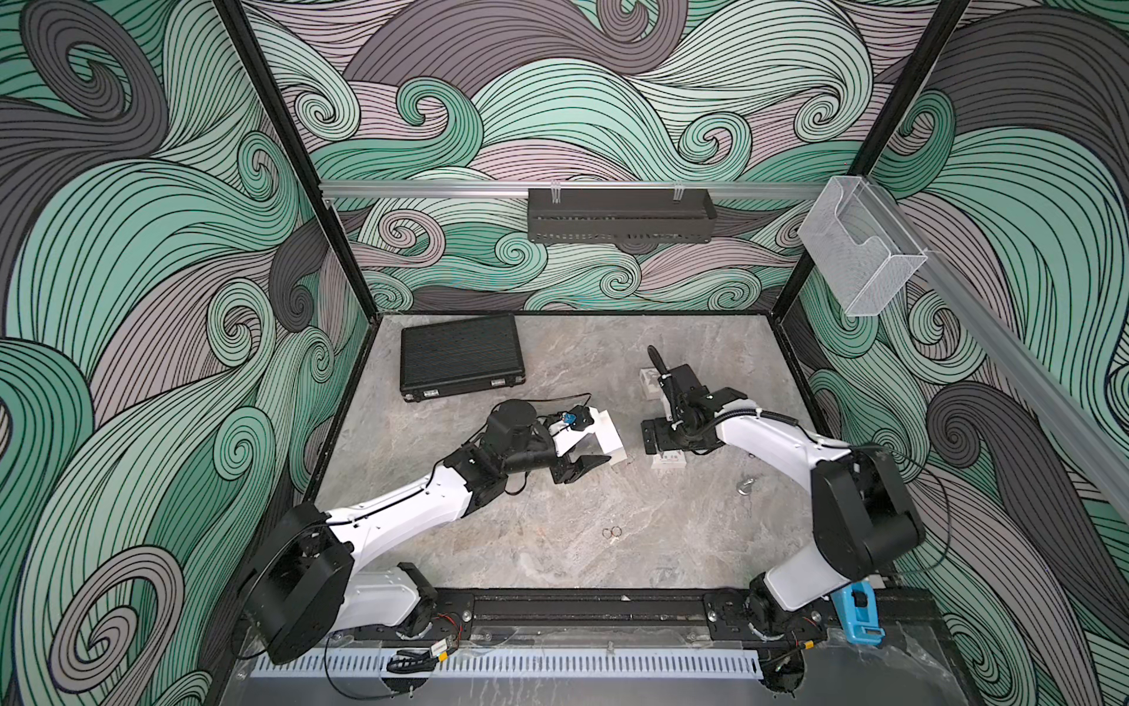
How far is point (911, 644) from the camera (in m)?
0.714
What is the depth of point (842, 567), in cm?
47.0
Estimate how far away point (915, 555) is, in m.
0.806
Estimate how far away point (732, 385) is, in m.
1.087
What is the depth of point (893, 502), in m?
0.461
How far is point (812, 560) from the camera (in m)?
0.543
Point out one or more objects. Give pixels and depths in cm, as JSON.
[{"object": "black base rail", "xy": [565, 613], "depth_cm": 76.3}, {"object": "black ribbed briefcase", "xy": [450, 358], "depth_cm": 104.8}, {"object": "black corner frame post", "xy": [336, 229], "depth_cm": 104.3}, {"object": "white slotted cable duct", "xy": [324, 663], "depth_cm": 69.5}]
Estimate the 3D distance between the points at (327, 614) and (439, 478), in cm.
18.4
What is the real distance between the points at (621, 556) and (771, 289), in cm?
85.4
